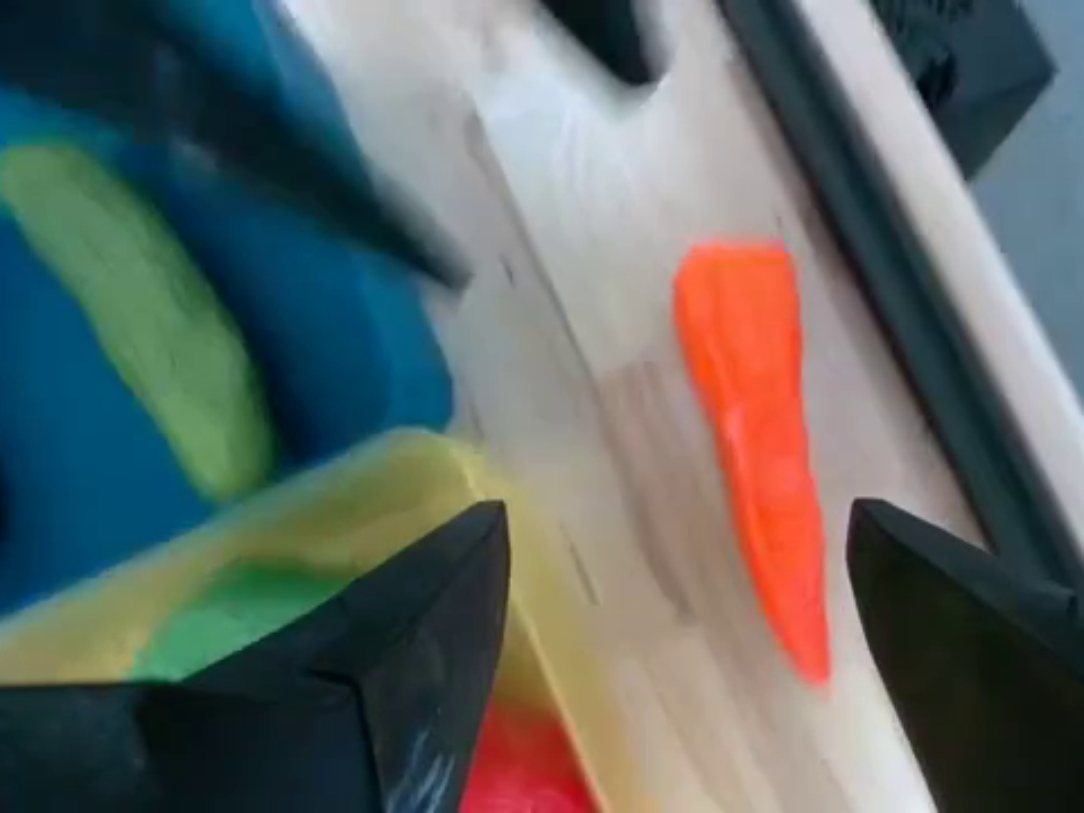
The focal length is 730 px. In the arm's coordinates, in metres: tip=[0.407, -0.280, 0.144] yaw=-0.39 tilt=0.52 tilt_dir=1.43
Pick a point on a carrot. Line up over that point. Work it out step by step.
Carrot: at (759, 497)
Where the gripper would land: (696, 525)
Error right in the image ~ 0.020 m
Error up in the image ~ 0.008 m
Image right, in the arm's axes = (cos(yaw), sin(yaw)) = (cos(-0.39), sin(-0.39)) = (0.925, -0.380)
Image up, in the arm's axes = (-sin(yaw), cos(yaw)) = (0.380, 0.925)
Move = error right * image right + error up * image up = 0.020 * (0.925, -0.380) + 0.008 * (0.380, 0.925) = (0.022, 0.000) m
Target = tip + move = (0.407, -0.280) + (0.022, 0.000) = (0.429, -0.280) m
Distance to move = sqrt(0.022**2 + 0.000**2) = 0.022 m
Lined up before the move (within 0.02 m)? 0.022 >= 0.02, so no
